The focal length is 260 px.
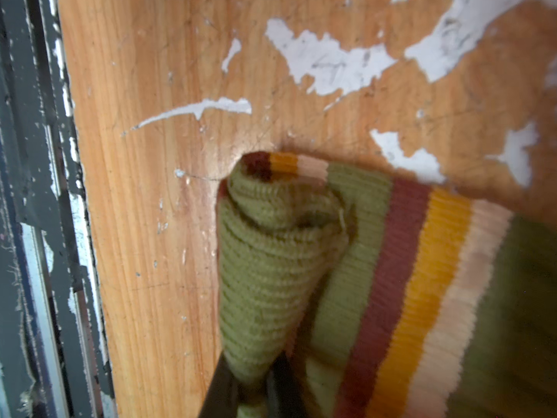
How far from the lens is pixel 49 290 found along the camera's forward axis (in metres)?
0.146

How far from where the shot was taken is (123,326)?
12.6 centimetres

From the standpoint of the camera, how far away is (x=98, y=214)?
117 mm

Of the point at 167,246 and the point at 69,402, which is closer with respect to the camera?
the point at 167,246

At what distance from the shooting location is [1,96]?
0.409 ft

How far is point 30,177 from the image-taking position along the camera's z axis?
0.132 metres

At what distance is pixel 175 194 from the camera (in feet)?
0.335

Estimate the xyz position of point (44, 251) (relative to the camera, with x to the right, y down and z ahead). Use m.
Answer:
(-0.139, 0.023, 0.140)

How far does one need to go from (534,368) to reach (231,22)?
123 millimetres

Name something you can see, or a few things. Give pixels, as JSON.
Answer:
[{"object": "olive green sock", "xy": [291, 256]}]

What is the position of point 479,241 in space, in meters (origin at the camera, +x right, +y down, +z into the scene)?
(0.050, 0.007, 0.071)

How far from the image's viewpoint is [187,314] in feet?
0.370

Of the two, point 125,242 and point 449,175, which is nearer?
point 449,175

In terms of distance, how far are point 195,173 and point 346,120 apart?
5.7 cm

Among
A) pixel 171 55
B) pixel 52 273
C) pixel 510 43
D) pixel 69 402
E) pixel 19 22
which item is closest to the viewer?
pixel 510 43

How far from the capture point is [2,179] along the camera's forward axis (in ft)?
0.443

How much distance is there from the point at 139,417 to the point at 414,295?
152 millimetres

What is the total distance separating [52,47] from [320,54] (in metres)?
0.127
